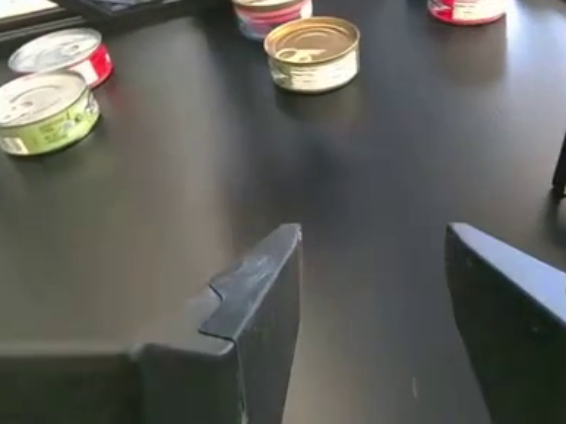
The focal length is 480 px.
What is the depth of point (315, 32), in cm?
44.2
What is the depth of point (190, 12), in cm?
58.0
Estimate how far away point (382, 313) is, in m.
0.255
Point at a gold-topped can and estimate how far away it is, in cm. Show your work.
Pixel: (312, 46)
Opposite edges: (268, 54), (357, 54)
Span in the image = 357 - 268 = 89 px
True span ≈ 7.9 cm
Depth = focal length * true span / span in the image = 480 * 7.9 / 89 = 42.6 cm
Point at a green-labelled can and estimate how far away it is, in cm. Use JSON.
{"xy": [38, 111], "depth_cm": 37.9}
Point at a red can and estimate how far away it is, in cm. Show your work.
Pixel: (70, 50)
Opposite edges: (22, 45), (111, 62)
Span in the image = sqrt((111 - 22)^2 + (62 - 45)^2) = 91 px
True span ≈ 9.2 cm
Depth = focal length * true span / span in the image = 480 * 9.2 / 91 = 48.5 cm
